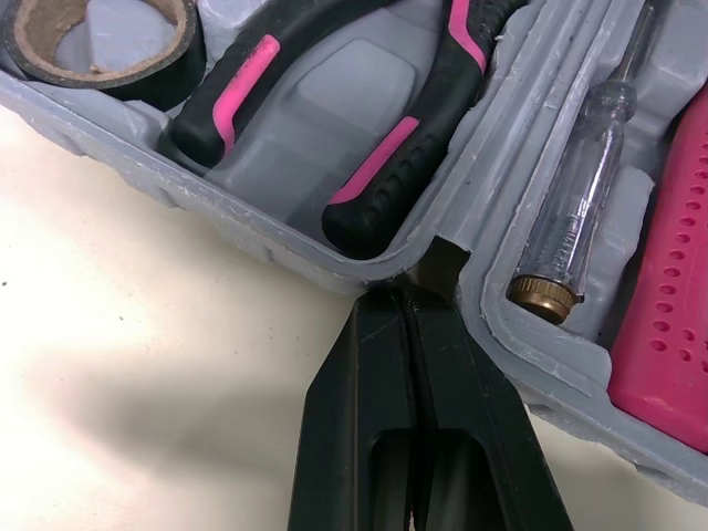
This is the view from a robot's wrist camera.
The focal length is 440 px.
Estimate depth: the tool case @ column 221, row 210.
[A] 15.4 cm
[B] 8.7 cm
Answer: [B]
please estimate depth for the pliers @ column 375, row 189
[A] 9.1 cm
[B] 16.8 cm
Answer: [A]
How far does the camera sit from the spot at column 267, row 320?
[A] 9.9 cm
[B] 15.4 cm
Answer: [A]
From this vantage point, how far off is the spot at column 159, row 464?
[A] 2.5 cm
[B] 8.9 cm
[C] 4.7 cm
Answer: [B]
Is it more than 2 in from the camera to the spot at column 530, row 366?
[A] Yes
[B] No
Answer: [A]
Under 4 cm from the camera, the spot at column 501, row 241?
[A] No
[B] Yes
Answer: [A]
